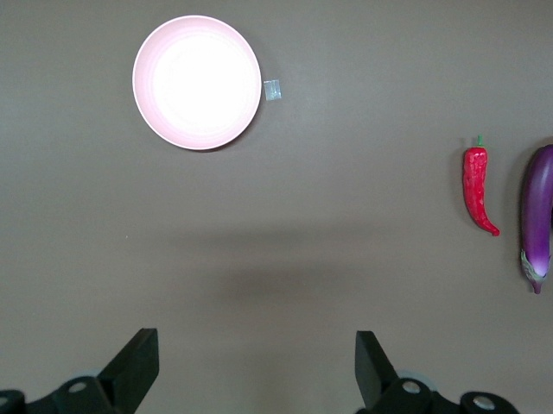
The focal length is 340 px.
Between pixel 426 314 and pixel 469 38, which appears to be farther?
pixel 426 314

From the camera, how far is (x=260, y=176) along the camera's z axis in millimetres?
560

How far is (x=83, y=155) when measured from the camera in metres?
0.556

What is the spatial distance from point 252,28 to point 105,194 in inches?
14.38

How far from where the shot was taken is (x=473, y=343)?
60.6 cm

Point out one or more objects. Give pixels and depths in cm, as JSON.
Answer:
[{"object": "small tape scrap", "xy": [273, 90], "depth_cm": 53.7}]

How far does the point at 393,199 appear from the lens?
0.565m

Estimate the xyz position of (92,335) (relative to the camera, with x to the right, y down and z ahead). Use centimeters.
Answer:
(-34.2, 22.8, 60.9)

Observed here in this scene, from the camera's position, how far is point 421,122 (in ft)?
1.785

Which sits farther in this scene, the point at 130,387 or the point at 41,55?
the point at 41,55

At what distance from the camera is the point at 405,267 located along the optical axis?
584 mm

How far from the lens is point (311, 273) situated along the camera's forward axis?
23.08 inches

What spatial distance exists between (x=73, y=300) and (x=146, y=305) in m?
0.132

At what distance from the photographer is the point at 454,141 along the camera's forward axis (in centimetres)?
54.9

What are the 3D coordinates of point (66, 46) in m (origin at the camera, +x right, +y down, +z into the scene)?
(-0.338, -0.263, 0.528)

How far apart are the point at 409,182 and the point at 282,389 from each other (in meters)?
0.443

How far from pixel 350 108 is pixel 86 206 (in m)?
0.473

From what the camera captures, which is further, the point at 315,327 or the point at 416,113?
the point at 315,327
